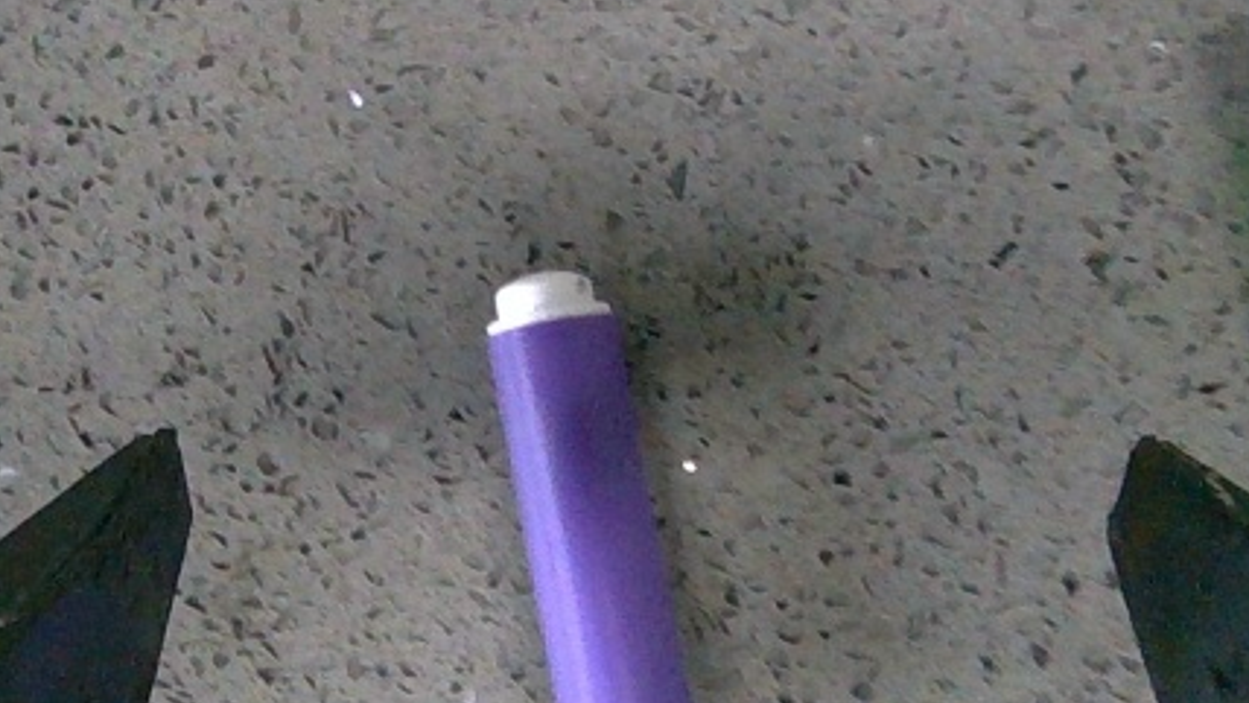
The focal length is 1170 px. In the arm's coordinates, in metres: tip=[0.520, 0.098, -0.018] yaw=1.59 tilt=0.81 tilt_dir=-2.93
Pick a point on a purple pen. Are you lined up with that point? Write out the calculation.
Purple pen: pixel (596, 555)
Going straight down, the gripper lands at: (664, 502)
Error right in the image ≈ -0.008 m
Error up in the image ≈ -0.006 m
Image right, in the arm's axes = (cos(yaw), sin(yaw)) = (cos(1.59), sin(1.59)) = (-0.019, 1.000)
Image up, in the arm's axes = (-sin(yaw), cos(yaw)) = (-1.000, -0.019)
Move = error right × image right + error up × image up = -0.008 × (-0.019, 1.000) + (-0.006) × (-1.000, -0.019) = (0.006, -0.008) m
New position = tip + move = (0.520, 0.098) + (0.006, -0.008) = (0.526, 0.090) m
Distance to move = √(0.006² + (-0.008)²) = 0.010 m
Lined up (within 0.02 m)? 0.010 < 0.02, so yes
